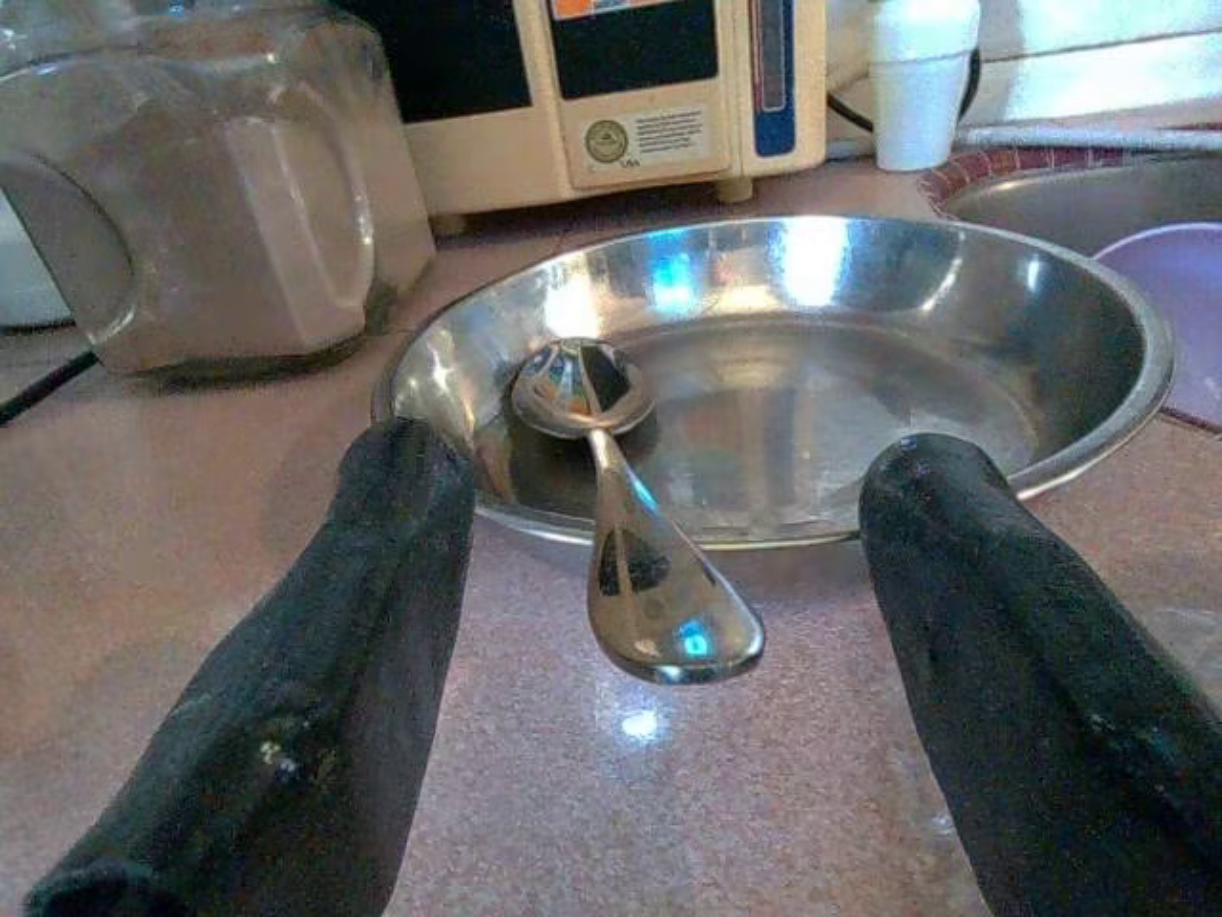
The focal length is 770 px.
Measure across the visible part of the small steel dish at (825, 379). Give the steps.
Real size: about 17.3 cm
Edges: (374, 403), (1171, 361)
Size in the image = sqrt((1171 - 374)^2 + (403 - 361)^2) = 798 px
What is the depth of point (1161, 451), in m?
0.182
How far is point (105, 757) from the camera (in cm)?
14.8
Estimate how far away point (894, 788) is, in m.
0.120
